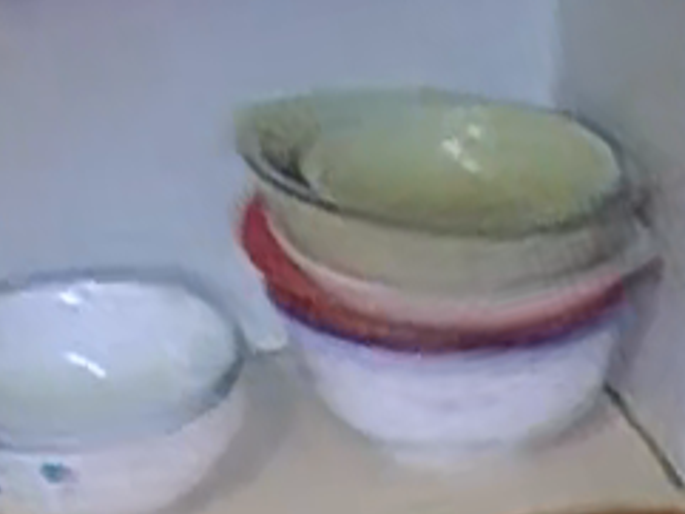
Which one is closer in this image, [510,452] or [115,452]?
[115,452]

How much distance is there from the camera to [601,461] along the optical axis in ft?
3.69

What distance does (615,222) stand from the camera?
1.04 metres

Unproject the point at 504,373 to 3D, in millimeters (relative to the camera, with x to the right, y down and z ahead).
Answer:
(86, 62, 1080)

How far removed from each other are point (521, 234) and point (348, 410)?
172 mm

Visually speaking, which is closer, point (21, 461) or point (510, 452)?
point (21, 461)

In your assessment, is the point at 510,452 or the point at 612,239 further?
the point at 510,452

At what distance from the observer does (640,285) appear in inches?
41.52

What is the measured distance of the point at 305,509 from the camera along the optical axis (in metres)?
1.06

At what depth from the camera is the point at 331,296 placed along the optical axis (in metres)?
1.08

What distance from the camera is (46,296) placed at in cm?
115.6

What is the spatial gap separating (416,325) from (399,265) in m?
0.04

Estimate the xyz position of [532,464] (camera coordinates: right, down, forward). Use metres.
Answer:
(0.107, 0.117, 1.143)

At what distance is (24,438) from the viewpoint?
1.04 meters

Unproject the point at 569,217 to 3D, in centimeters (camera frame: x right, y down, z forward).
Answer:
(11.8, -2.1, 105.5)

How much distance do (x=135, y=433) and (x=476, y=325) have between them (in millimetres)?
188

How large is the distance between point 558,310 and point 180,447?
20.9 cm

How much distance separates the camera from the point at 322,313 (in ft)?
3.59

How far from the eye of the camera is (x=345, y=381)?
113.0 cm

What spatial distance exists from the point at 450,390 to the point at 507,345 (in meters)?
0.06

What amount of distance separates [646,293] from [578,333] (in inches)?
1.61
